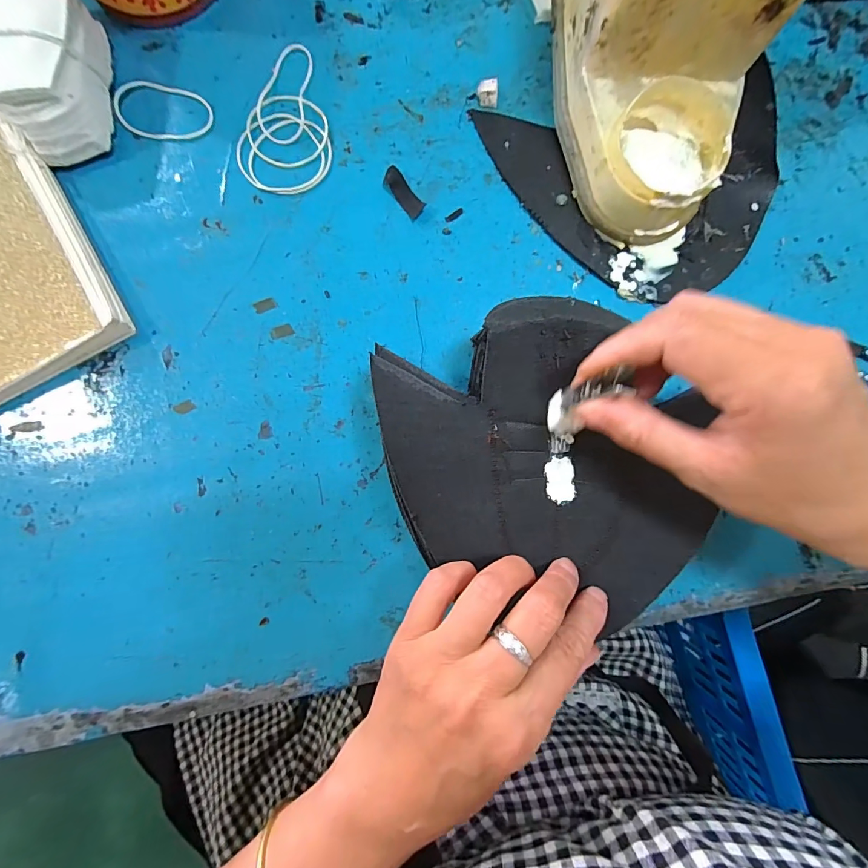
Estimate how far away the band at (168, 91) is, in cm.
27.9
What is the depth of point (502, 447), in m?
0.21
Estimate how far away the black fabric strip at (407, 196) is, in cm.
27.8
